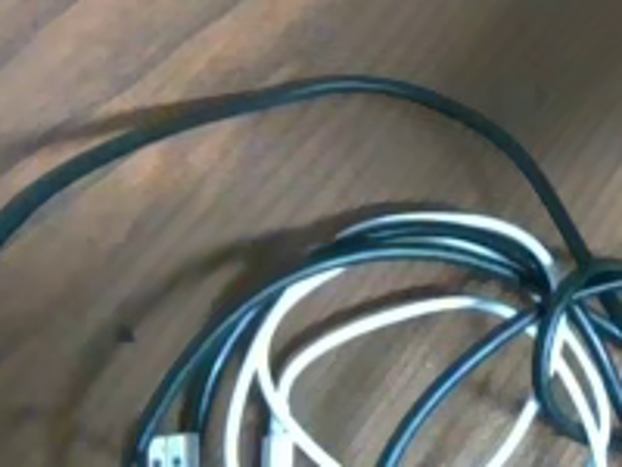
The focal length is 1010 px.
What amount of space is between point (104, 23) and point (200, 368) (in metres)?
0.095

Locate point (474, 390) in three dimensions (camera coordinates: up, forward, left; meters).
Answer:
(-0.042, 0.268, -0.044)

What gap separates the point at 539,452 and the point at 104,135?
0.139 m

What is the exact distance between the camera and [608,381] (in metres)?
0.266

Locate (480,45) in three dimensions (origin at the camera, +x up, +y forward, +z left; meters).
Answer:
(0.056, 0.305, -0.051)

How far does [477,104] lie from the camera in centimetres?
29.8

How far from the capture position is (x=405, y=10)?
0.305m

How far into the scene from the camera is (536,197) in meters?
0.291

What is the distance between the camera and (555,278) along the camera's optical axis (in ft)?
0.910

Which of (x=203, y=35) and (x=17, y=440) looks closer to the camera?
(x=17, y=440)

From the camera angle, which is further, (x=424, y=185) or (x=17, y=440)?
(x=424, y=185)

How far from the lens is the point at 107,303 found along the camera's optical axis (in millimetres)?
263

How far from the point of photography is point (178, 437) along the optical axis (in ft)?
0.807

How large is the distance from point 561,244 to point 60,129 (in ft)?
0.444

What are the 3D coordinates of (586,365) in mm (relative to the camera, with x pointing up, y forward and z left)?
(-36, 272, -76)

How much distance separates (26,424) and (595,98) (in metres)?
0.183

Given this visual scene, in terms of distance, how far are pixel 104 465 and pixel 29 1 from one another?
0.395ft

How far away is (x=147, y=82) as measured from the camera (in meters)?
0.284

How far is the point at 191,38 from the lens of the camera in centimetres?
29.1

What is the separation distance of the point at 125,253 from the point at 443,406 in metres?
0.088
